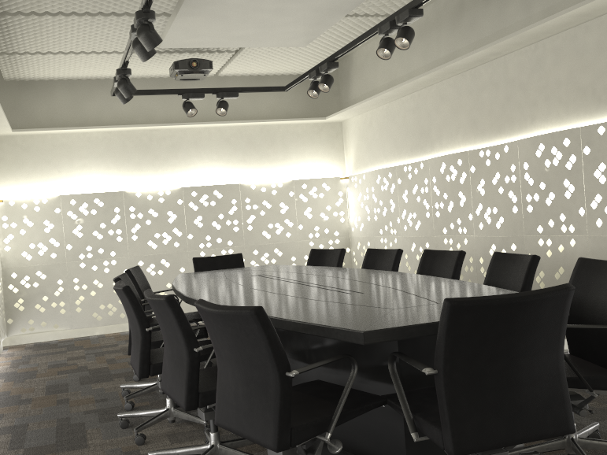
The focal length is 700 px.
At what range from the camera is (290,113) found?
7572 millimetres

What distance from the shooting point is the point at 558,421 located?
2.06 m

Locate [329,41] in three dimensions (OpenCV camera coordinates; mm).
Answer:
(221, -1599, 6050)

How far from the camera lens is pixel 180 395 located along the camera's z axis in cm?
267

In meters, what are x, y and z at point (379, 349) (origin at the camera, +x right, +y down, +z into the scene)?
(0.27, 0.44, 2.52)

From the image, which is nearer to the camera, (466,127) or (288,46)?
(288,46)

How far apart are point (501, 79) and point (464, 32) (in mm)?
610

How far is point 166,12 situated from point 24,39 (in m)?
1.16

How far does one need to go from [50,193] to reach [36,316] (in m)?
1.21

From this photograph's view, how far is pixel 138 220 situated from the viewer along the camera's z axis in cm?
688

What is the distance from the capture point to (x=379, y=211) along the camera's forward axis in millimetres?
7071

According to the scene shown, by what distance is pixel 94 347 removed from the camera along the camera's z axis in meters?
6.12

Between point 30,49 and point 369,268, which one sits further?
point 30,49

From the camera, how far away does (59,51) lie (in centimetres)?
563

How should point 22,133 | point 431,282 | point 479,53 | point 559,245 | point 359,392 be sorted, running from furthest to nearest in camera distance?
point 22,133 → point 479,53 → point 559,245 → point 431,282 → point 359,392

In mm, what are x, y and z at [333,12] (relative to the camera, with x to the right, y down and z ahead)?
(169, -1221, 4014)

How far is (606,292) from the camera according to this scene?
262 centimetres

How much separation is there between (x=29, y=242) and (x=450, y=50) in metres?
4.17

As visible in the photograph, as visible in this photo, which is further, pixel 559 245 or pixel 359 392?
pixel 559 245

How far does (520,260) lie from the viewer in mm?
3325

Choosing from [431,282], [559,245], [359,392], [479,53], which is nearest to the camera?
[359,392]

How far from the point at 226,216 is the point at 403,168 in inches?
75.6

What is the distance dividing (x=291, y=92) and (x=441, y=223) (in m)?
2.58
